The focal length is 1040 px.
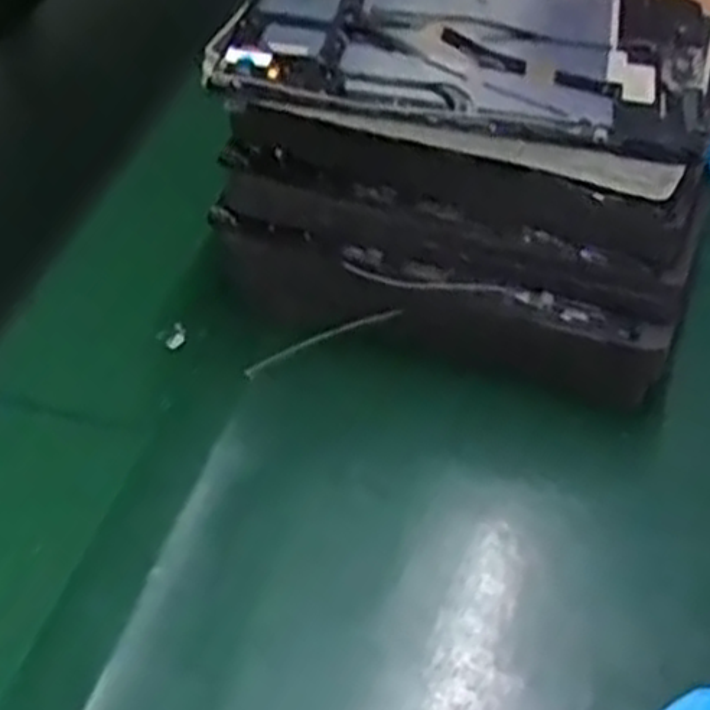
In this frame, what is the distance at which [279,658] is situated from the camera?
46.8 centimetres

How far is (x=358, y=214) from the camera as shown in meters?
0.55

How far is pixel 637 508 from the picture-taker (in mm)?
532

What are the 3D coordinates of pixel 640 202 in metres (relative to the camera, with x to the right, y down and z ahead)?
(0.135, -0.072, 0.495)

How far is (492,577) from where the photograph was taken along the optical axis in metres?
0.50

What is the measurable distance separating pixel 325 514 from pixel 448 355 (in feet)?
0.36

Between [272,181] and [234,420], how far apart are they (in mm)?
132

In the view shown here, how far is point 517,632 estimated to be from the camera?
0.48 metres

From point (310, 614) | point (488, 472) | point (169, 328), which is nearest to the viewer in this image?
point (310, 614)

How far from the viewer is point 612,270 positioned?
20.46 inches

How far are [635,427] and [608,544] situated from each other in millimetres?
74

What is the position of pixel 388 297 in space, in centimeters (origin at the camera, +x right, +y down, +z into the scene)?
(1.8, -3.0, 55.7)

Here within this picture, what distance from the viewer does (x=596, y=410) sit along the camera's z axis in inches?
22.05

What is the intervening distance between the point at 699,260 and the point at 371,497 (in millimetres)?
296

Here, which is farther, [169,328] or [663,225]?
[169,328]

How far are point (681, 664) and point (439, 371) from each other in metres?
0.19

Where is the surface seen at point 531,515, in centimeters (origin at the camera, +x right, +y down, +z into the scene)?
(8.9, 8.2, 52.6)

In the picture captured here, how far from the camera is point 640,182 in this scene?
0.49 metres

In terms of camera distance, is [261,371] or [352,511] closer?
[352,511]

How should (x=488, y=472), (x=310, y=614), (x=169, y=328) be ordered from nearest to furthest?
1. (x=310, y=614)
2. (x=488, y=472)
3. (x=169, y=328)

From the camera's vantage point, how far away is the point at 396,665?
1.542 feet

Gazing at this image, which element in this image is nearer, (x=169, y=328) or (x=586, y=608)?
(x=586, y=608)
